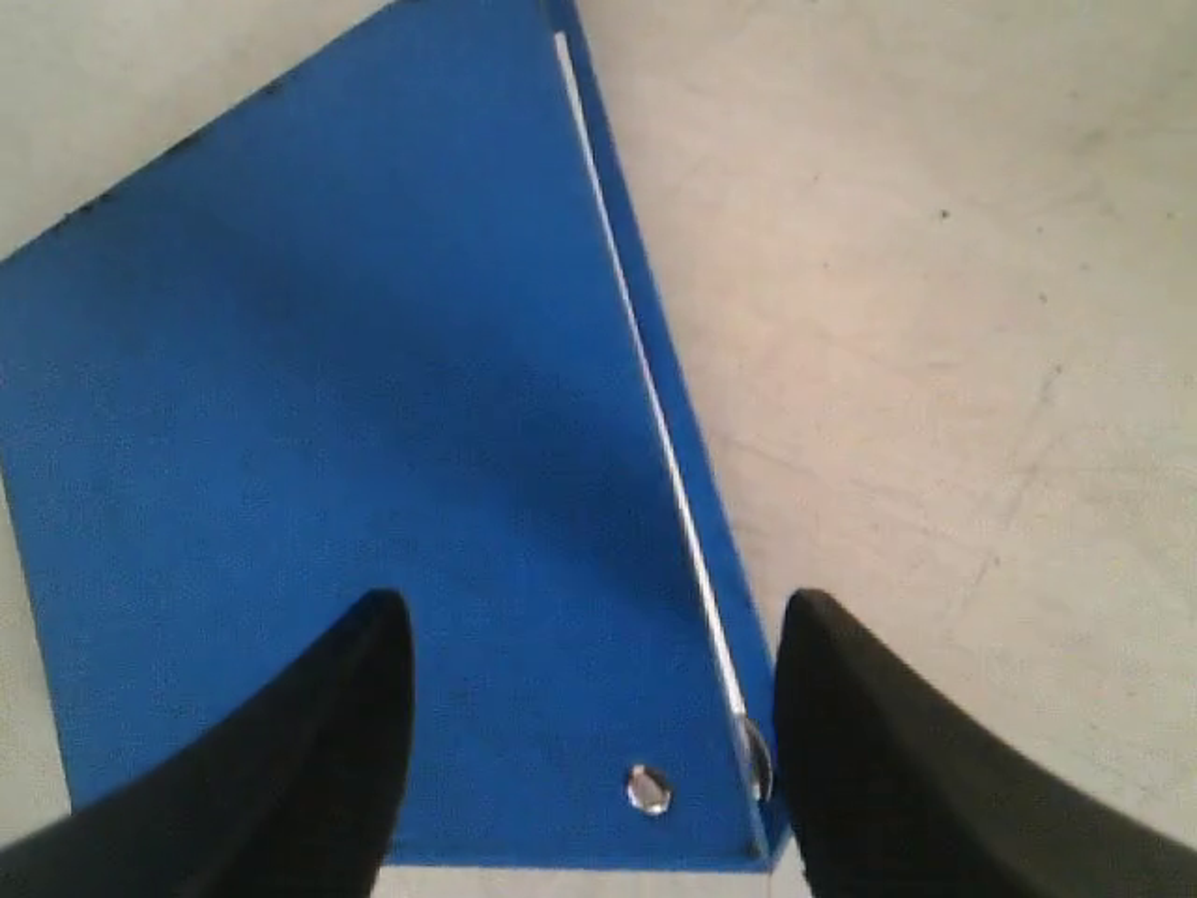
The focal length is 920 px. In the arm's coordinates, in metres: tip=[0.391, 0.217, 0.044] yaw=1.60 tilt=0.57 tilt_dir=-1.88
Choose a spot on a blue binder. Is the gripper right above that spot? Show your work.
Blue binder: pixel (322, 363)
Where the gripper would land: (682, 590)
Gap right in the image ≈ -0.078 m
Gap up in the image ≈ 0.029 m
Image right, in the arm's axes = (cos(yaw), sin(yaw)) = (cos(1.60), sin(1.60)) = (-0.029, 1.000)
Image up, in the arm's axes = (-sin(yaw), cos(yaw)) = (-1.000, -0.029)
Move = gap right × image right + gap up × image up = -0.078 × (-0.029, 1.000) + 0.029 × (-1.000, -0.029) = (-0.027, -0.079) m
New position = tip + move = (0.391, 0.217) + (-0.027, -0.079) = (0.364, 0.138) m
Length of the move = √((-0.027)² + (-0.079)²) = 0.083 m
Lined up (within 0.02 m)? 0.083 ≥ 0.02, so no
